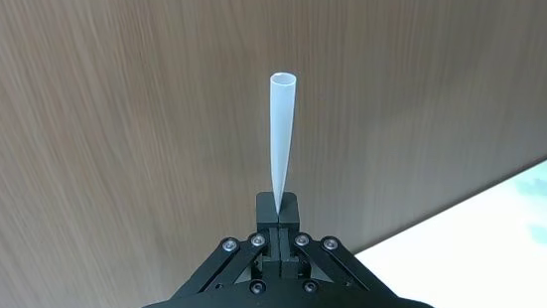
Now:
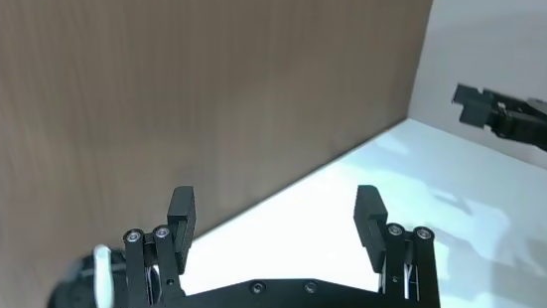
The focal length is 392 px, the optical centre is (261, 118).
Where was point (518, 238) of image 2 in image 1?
out of view
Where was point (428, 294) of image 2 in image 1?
on the gripper
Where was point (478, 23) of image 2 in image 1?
out of view
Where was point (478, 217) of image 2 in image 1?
out of view
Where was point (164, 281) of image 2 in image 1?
on the gripper
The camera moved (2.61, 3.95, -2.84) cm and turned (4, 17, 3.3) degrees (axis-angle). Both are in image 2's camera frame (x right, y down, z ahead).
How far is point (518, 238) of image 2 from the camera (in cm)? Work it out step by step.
Match in image 1: out of view, so can't triangulate
Depth by eye ≈ 62.0 cm
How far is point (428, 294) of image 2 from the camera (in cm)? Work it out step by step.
Match in image 1: it moves with the camera, so can't triangulate
Depth by eye ≈ 14.0 cm
